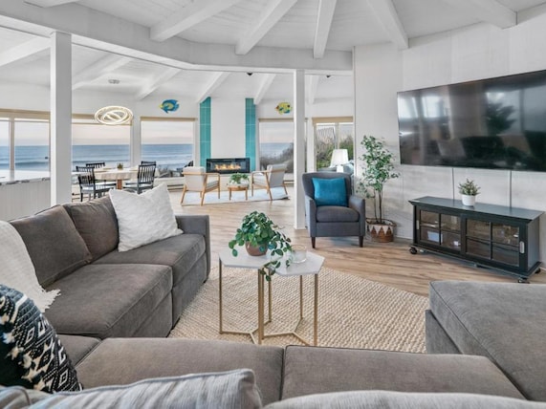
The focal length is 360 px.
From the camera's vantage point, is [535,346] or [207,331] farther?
[207,331]

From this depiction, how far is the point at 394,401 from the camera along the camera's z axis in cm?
56

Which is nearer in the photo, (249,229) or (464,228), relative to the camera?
(249,229)

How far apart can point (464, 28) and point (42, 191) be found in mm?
5520

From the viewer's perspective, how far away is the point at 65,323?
1615mm

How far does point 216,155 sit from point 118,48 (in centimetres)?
633

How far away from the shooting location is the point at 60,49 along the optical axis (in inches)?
142

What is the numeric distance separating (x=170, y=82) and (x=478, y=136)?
288 inches

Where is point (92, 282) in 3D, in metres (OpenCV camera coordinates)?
(-1.02, 0.44, 2.06)

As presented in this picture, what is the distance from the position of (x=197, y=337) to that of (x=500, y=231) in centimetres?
306

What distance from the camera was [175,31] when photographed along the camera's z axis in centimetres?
416

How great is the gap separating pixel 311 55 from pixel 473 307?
15.7 ft

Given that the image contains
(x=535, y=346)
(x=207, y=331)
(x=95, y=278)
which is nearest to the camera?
(x=535, y=346)

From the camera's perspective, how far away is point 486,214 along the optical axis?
11.8 ft

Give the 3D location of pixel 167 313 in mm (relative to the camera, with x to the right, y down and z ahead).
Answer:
(-688, 717, 2376)

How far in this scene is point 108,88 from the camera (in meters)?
8.95

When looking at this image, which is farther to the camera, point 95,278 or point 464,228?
point 464,228

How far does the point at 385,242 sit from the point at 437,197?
88cm

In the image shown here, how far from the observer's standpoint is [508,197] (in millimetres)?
3989

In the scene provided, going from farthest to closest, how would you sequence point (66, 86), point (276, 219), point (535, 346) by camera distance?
point (276, 219) > point (66, 86) > point (535, 346)

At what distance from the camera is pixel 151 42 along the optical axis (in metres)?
4.50

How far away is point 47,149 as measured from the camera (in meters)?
8.22

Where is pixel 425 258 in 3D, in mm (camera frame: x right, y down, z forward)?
(1756, 624, 4176)
